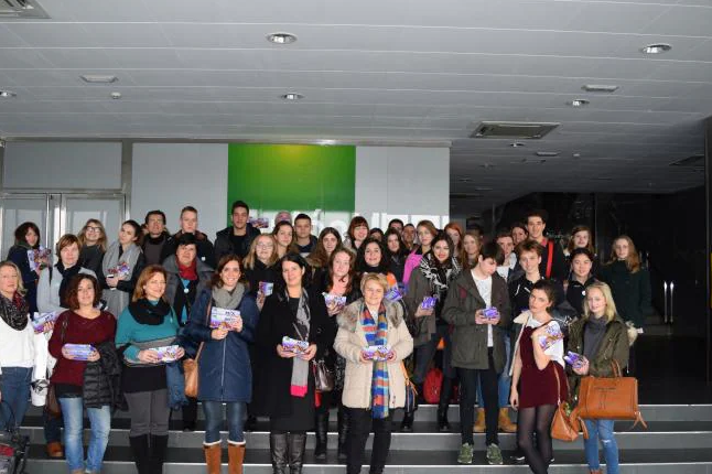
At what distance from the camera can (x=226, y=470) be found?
5582 mm

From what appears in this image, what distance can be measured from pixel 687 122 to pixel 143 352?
7.61 metres

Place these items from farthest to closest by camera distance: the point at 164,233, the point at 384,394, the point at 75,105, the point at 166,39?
the point at 75,105 > the point at 164,233 > the point at 166,39 > the point at 384,394

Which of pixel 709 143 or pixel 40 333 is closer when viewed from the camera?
pixel 40 333

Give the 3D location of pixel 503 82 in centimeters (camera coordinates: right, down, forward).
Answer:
(150, -158, 736)

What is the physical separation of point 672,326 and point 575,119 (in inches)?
390

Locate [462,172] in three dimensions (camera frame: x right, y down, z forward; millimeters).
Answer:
(2090, -1267, 14112)

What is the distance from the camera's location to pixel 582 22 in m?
5.66

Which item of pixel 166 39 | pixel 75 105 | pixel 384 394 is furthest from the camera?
pixel 75 105

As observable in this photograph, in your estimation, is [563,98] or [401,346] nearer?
[401,346]

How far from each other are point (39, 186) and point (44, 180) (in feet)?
0.43

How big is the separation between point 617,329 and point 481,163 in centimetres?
797

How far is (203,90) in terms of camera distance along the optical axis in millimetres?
7791

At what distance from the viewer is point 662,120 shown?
30.2ft

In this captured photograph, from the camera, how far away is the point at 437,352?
6641 millimetres

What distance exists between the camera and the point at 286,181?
1087 centimetres

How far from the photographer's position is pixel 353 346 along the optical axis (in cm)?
505

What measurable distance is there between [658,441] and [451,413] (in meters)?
1.90

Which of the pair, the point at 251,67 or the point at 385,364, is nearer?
the point at 385,364

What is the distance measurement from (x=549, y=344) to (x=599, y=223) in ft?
45.9

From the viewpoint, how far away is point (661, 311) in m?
17.3

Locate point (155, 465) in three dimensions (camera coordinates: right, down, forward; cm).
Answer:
(-150, 172, 524)

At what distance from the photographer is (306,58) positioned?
6.59m
